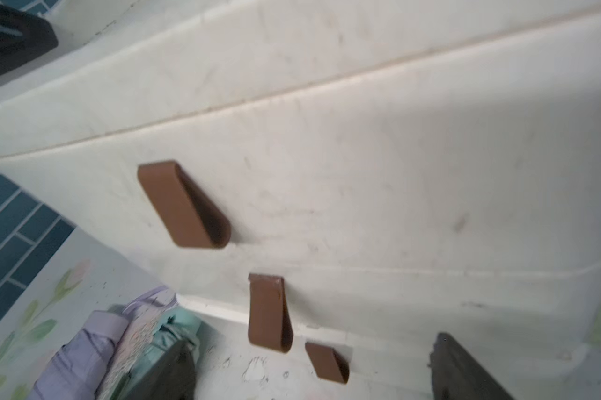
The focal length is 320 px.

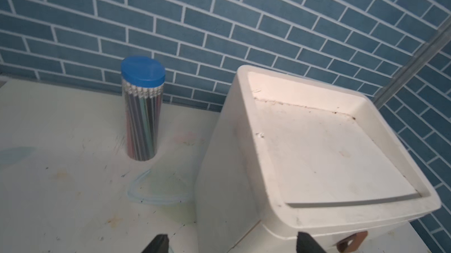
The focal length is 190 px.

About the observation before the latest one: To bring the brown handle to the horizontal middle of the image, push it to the right.
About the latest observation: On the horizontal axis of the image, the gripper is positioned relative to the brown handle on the left.
